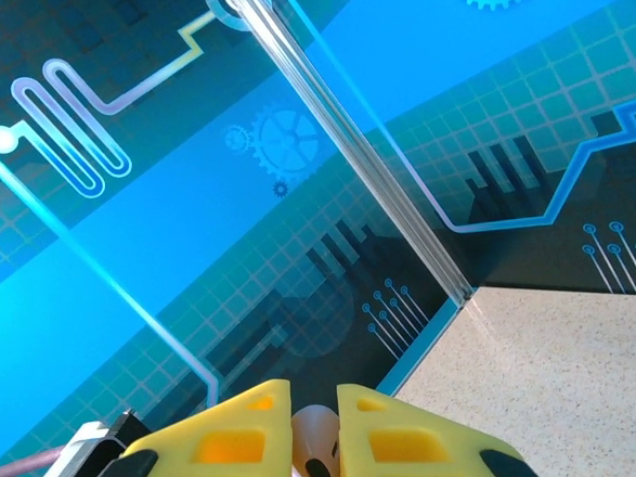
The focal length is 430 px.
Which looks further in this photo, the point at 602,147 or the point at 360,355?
the point at 360,355

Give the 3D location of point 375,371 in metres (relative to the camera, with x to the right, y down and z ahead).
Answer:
(0.118, 0.274, 0.870)

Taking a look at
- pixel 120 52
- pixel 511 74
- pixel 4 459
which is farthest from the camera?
pixel 120 52

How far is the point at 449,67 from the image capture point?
61.1 centimetres

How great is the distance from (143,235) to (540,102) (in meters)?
0.62

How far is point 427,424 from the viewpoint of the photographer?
71 mm

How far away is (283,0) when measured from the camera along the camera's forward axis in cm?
75.2

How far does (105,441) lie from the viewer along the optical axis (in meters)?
0.16

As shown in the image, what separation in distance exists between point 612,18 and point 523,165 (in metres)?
0.23

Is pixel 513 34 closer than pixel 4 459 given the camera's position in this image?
Yes

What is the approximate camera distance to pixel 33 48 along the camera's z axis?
2.099ft

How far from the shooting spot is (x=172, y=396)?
2.298ft

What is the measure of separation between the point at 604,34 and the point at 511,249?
0.40 m

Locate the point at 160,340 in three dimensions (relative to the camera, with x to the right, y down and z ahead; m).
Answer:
(-0.262, 0.171, 0.698)

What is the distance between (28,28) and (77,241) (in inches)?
13.02

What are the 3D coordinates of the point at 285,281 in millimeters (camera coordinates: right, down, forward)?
(-61, 81, 799)

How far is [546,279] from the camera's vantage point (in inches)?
29.68

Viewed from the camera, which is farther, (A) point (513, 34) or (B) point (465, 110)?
(B) point (465, 110)

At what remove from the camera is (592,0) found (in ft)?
1.44

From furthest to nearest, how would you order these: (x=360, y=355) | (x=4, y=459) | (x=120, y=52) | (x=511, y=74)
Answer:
(x=360, y=355) > (x=120, y=52) > (x=4, y=459) > (x=511, y=74)

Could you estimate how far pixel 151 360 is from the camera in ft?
2.26

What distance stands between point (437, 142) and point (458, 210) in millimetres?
150

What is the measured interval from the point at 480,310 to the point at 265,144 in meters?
0.53
